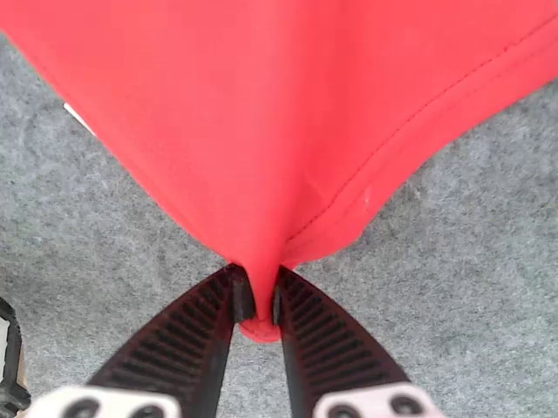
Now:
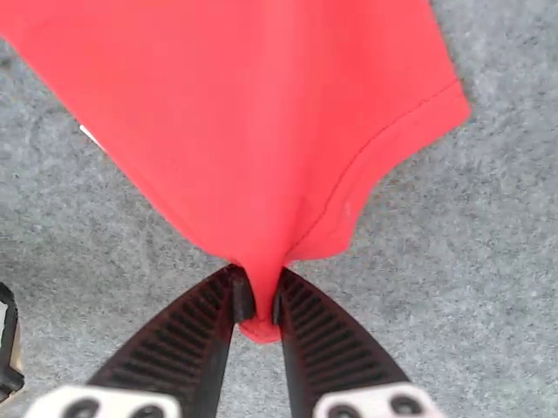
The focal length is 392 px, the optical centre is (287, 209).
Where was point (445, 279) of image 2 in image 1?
[511, 308]
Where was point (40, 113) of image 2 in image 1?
[34, 110]
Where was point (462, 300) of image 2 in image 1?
[530, 333]
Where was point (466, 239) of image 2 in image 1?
[541, 262]
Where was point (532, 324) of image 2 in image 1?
out of view
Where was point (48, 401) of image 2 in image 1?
on the gripper
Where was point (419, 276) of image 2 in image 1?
[479, 304]
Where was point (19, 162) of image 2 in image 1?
[14, 166]
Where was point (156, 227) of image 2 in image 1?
[169, 242]
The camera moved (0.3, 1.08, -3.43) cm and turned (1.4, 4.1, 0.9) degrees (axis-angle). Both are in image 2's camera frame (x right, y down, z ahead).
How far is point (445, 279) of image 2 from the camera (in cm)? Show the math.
Same point in image 1: (511, 308)
Lens distortion: small
With the camera's turn undone = (511, 308) rotated by (-1.4, -4.1, -0.9) degrees = (478, 311)
Parallax in x = 478 − 445 = 33 px
Pixels from centre = 478 − 287 = 191 px
Depth = (focal length × move right − pixels from centre × move ahead) / parallax = (392 × 0.3 − 191 × (-3.43)) / 33 = (117.6 − (-655.13)) / 33 = 772.73 / 33 = 23.4 cm
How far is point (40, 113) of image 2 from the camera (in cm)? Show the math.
Same point in image 1: (34, 110)
Lens distortion: small
With the camera's turn undone = (34, 110) rotated by (-1.4, -4.1, -0.9) degrees = (-8, 120)
Parallax in x = -8 − 40 = -48 px
Pixels from centre = -8 − 287 = -295 px
Depth = (focal length × move right − pixels from centre × move ahead) / parallax = (392 × 0.3 − (-295) × (-3.43)) / (-48) = (117.6 − 1011.85) / (-48) = -894.25 / (-48) = 18.6 cm
